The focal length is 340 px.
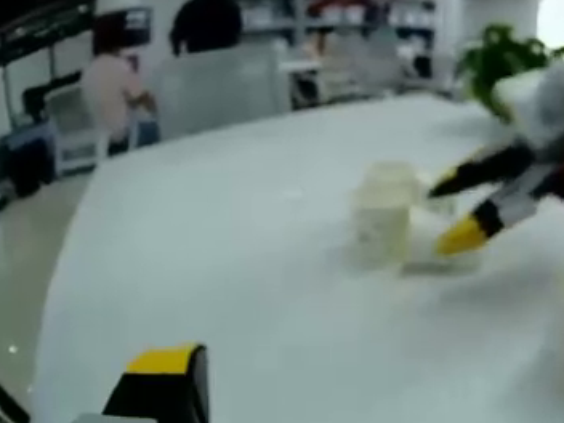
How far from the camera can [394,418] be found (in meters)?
0.220

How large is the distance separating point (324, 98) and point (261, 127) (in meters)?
1.903

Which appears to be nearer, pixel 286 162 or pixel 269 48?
pixel 286 162

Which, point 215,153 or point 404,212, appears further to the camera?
point 215,153

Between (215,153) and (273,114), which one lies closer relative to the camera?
(215,153)

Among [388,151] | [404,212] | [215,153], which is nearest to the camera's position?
[404,212]

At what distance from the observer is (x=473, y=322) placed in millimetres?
282

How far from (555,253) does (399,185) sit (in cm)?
23.0

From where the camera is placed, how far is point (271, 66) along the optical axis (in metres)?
1.119

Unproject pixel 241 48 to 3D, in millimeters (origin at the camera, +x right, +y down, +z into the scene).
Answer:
(-170, -538, 1071)

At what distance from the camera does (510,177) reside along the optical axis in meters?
0.286

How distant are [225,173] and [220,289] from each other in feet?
1.216

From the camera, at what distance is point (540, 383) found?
0.655ft

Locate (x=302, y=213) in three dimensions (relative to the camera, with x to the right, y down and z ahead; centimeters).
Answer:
(3.1, 0.4, 53.0)

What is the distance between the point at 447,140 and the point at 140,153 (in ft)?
2.918

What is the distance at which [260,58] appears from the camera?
110.0cm

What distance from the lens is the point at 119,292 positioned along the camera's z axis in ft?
1.371

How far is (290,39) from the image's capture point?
189.47 inches

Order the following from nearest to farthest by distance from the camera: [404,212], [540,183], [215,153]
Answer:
[540,183], [404,212], [215,153]

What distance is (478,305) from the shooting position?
30.0cm

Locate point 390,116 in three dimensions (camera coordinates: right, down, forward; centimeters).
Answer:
(33.2, -30.3, 100.9)

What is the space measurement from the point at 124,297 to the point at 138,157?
641 millimetres

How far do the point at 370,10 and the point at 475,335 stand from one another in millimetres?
4496
